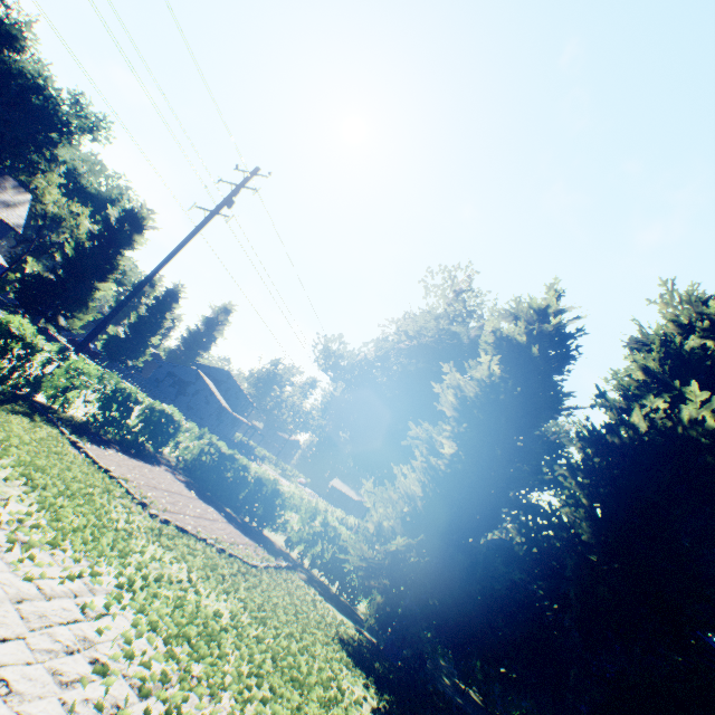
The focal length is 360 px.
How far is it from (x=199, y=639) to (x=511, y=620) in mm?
7142

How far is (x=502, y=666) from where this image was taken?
798 cm

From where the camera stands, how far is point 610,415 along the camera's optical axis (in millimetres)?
10312

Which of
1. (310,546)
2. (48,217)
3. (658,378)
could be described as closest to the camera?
(658,378)

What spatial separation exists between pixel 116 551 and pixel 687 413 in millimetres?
12383

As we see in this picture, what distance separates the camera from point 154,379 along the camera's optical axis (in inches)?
2036

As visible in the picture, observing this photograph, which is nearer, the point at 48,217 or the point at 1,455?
the point at 1,455

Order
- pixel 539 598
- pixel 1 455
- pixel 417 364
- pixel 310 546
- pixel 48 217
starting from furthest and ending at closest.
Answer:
pixel 48 217, pixel 417 364, pixel 310 546, pixel 539 598, pixel 1 455

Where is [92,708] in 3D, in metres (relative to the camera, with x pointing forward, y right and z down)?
(3.08, -2.28, 3.03)

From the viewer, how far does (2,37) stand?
38469 millimetres

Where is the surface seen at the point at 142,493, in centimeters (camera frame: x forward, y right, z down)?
(911, -548, 346)

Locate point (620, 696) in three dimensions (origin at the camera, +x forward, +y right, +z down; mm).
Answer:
(6883, 5065, 6528)

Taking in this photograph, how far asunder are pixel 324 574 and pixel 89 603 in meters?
9.03

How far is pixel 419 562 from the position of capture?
820cm

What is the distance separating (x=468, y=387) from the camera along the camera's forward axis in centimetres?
1109

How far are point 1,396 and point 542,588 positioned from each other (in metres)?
14.2

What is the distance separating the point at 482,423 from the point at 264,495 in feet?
27.8

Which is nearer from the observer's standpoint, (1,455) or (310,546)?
(1,455)

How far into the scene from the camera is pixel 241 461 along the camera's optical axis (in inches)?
562

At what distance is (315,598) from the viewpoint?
9.67m

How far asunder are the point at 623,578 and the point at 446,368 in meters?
6.49

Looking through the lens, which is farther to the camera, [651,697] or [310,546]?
[310,546]

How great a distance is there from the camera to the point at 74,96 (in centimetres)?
4856
